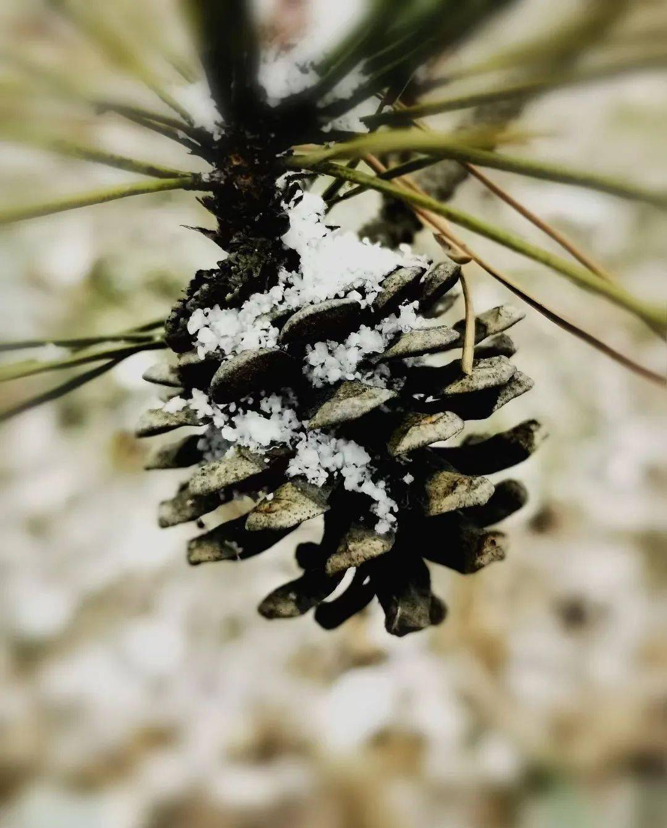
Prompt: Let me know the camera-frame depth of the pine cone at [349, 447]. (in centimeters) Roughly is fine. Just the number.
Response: 9

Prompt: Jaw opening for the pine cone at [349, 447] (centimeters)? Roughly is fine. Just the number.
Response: 5

